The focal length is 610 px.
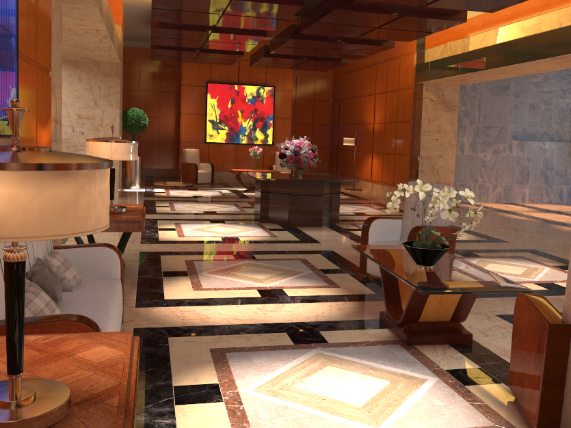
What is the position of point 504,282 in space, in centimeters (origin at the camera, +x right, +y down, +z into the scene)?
(138, 43, 381)

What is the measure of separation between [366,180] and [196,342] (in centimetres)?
1357

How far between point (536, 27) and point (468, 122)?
462 cm

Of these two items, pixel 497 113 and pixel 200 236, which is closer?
pixel 200 236

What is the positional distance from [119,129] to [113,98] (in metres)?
0.64

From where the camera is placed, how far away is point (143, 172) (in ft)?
63.4

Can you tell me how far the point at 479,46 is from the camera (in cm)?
1129

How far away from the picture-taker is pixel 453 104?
45.4 feet

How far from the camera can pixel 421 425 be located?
2926mm

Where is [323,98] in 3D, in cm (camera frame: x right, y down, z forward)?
(126, -387, 2022)

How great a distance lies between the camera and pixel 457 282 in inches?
148

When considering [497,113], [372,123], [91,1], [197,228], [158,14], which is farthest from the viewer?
[372,123]

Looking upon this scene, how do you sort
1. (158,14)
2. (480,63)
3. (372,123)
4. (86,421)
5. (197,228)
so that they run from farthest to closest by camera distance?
(372,123), (480,63), (158,14), (197,228), (86,421)

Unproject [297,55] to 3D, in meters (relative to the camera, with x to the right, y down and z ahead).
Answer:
(0.28, -3.86, 14.63)

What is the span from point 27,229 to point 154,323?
10.3 ft

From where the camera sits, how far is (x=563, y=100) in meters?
14.9

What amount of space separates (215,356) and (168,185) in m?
12.6

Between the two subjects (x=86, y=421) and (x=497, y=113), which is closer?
(x=86, y=421)

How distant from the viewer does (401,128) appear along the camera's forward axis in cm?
1476

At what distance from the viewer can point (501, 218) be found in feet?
37.4

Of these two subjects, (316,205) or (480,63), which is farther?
(480,63)

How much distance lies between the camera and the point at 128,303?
4.83 metres

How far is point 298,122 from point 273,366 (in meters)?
17.0
